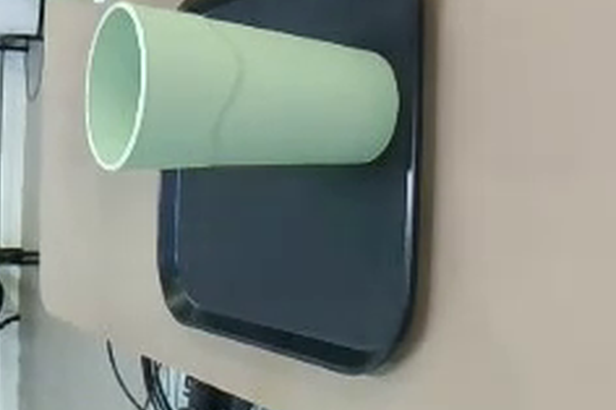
What distance separates the black tray near 288,259 from the camera? Spell it out. sixty-three centimetres
What distance separates the pale mint-green plastic cup near 189,92 from the camera? Spell it out. forty-five centimetres
Not the length, the width: how wide is the pale mint-green plastic cup near 189,92? Spell it out. seven centimetres
Guess the length of the pale mint-green plastic cup near 189,92. Spell it out. seventeen centimetres
What's the 3D distance the black tray near 288,259 to the pale mint-green plastic cup near 189,92? Spell it out. twenty-one centimetres
